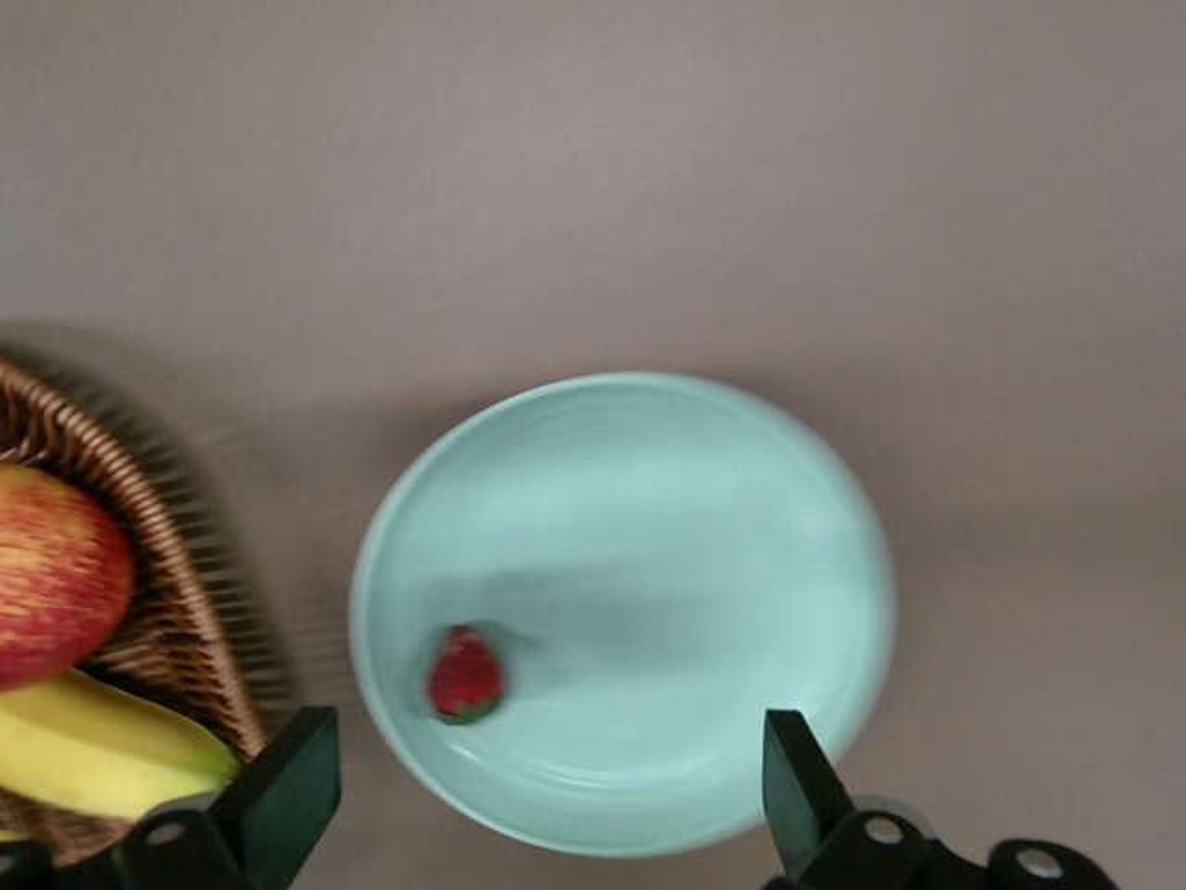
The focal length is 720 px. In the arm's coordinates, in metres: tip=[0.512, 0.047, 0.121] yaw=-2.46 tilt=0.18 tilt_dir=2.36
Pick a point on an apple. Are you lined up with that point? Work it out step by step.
Apple: pixel (56, 577)
Spot straight below the gripper: (565, 533)
Offset right in the picture ~ -0.157 m
Offset up in the picture ~ 0.011 m, after correcting for the viewing angle (in raw pixels, the point is below the landing spot)
Picture right, in the arm's axes = (cos(yaw), sin(yaw)) = (cos(-2.46), sin(-2.46)) = (-0.777, -0.630)
Picture up, in the arm's axes = (-sin(yaw), cos(yaw)) = (0.630, -0.777)
Move = offset right * picture right + offset up * picture up = -0.157 * (-0.777, -0.630) + 0.011 * (0.630, -0.777) = (0.129, 0.090) m
New position = tip + move = (0.512, 0.047) + (0.129, 0.090) = (0.641, 0.137) m
Distance to move = sqrt(0.129**2 + 0.090**2) = 0.157 m
Lined up (within 0.02 m)? 0.157 >= 0.02, so no
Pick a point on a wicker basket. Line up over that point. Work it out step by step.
Wicker basket: pixel (176, 612)
Spot straight below the gripper: (565, 533)
Offset right in the picture ~ -0.146 m
Offset up in the picture ~ -0.021 m
Picture right, in the arm's axes = (cos(yaw), sin(yaw)) = (cos(-2.46), sin(-2.46)) = (-0.777, -0.630)
Picture up, in the arm's axes = (-sin(yaw), cos(yaw)) = (0.630, -0.777)
Move = offset right * picture right + offset up * picture up = -0.146 * (-0.777, -0.630) + (-0.021) * (0.630, -0.777) = (0.100, 0.108) m
New position = tip + move = (0.512, 0.047) + (0.100, 0.108) = (0.612, 0.155) m
Distance to move = sqrt(0.100**2 + 0.108**2) = 0.147 m
Lined up to begin with (within 0.02 m)? 0.147 >= 0.02, so no
